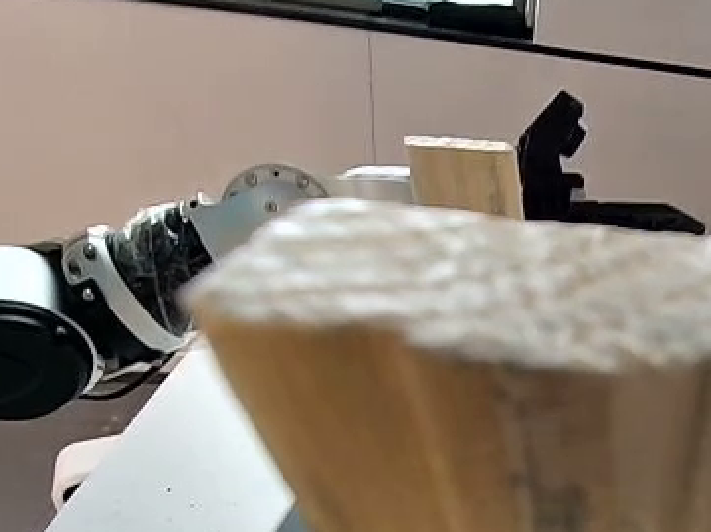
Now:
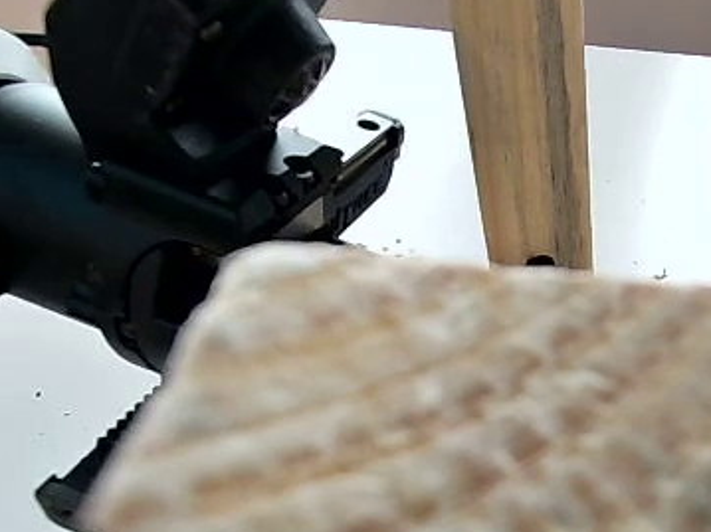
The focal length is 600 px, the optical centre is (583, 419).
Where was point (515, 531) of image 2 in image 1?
moved
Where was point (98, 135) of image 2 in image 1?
hidden
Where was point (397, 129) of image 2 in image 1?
hidden
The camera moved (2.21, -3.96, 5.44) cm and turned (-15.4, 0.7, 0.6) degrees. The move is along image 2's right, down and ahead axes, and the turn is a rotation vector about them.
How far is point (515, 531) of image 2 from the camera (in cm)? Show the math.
In image 1: it moved, so can't triangulate
Depth: about 5.1 cm
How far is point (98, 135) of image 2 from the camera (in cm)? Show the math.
In image 1: hidden, so can't triangulate
Depth: about 11.1 cm
